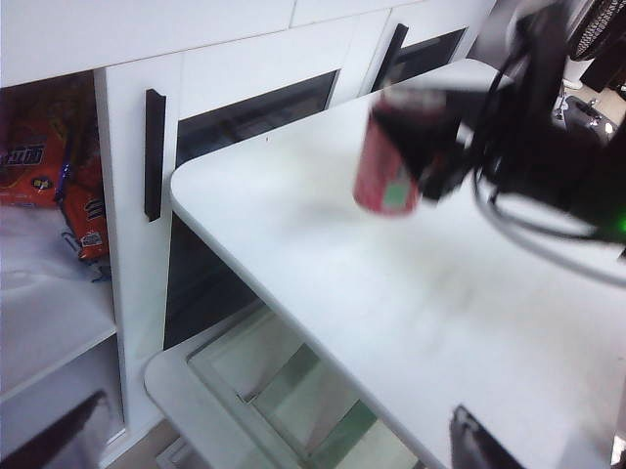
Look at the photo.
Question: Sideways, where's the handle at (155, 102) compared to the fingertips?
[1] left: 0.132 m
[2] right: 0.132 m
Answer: [1]

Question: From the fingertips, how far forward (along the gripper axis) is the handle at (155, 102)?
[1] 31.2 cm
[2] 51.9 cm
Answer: [1]

